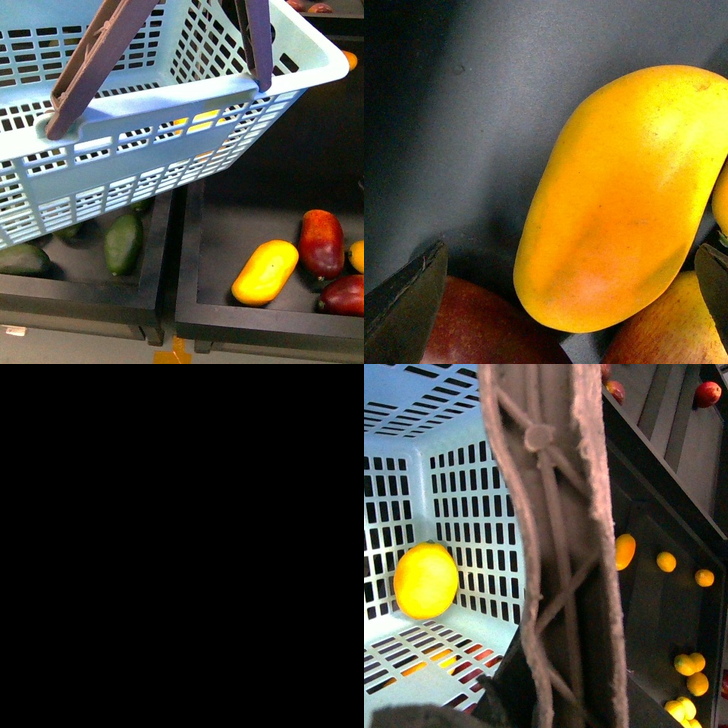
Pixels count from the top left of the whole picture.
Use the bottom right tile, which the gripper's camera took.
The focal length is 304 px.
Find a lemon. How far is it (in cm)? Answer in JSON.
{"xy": [426, 580], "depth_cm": 29.6}
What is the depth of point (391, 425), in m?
0.257
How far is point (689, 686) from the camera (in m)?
1.089
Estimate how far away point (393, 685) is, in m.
0.237
